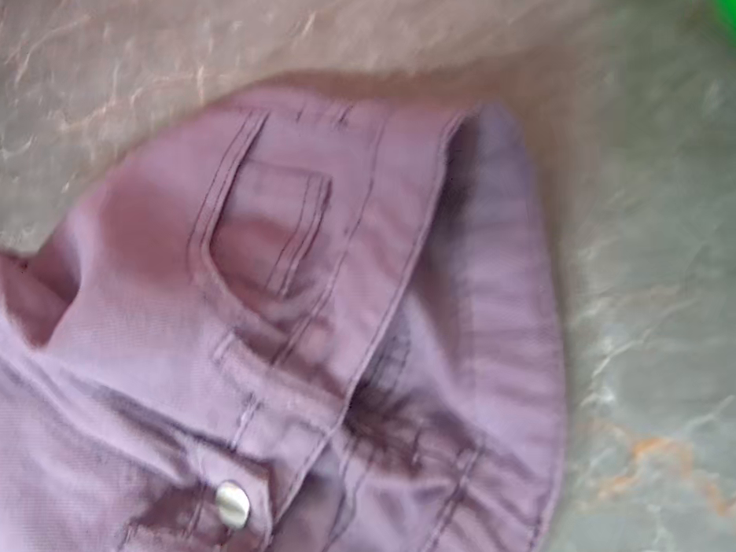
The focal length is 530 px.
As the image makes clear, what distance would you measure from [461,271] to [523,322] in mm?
31

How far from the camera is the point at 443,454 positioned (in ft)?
0.742

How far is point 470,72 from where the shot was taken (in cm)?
25.7

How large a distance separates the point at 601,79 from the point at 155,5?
256mm

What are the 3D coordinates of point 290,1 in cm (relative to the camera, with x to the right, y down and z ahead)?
(-4.4, -13.8, 29.4)

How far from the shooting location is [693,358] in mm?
212

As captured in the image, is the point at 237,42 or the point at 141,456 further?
the point at 237,42

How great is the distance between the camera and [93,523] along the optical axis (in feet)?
0.650

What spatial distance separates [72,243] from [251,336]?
0.110m

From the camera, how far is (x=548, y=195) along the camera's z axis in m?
0.237

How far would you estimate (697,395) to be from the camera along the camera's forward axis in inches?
8.26

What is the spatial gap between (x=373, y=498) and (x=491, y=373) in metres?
0.069

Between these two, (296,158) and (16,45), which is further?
(16,45)

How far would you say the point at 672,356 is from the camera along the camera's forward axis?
0.702 feet

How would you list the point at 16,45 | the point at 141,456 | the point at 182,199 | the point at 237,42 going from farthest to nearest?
the point at 16,45
the point at 237,42
the point at 182,199
the point at 141,456

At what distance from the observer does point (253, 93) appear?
0.921 feet

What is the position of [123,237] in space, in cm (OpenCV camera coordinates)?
(-11.7, -1.8, 23.6)

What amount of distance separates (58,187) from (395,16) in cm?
23.0

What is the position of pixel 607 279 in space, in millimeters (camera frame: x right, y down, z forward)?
(85, 2, 224)

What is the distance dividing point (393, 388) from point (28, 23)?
37.1 centimetres

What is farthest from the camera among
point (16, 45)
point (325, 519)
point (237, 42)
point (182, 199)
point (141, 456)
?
point (16, 45)

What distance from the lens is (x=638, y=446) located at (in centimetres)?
21.0

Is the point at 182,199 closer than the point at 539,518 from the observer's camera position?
No
